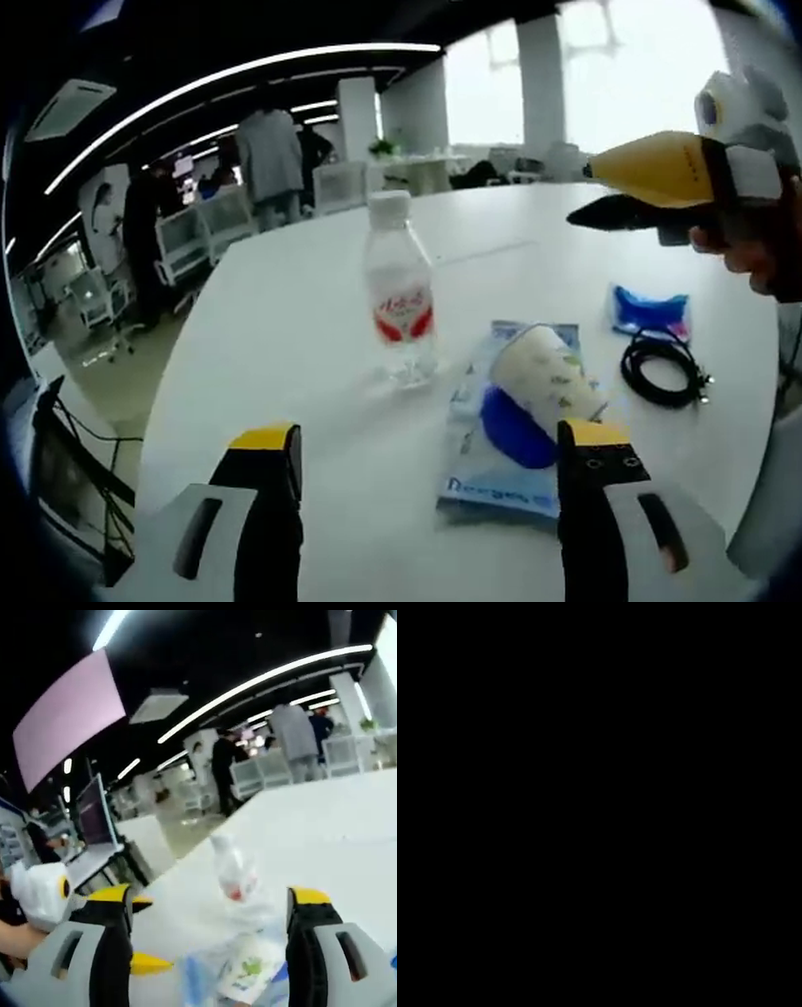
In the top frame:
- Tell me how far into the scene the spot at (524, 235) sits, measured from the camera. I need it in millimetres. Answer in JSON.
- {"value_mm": 595}
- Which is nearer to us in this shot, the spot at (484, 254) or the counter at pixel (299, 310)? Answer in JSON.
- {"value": "counter at pixel (299, 310)"}
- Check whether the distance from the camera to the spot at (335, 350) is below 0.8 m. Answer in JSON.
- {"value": true}
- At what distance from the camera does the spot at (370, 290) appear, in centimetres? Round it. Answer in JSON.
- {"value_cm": 22}
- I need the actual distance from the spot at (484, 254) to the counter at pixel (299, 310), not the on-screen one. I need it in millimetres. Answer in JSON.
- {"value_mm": 340}
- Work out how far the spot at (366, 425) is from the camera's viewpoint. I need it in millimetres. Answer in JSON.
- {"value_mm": 236}
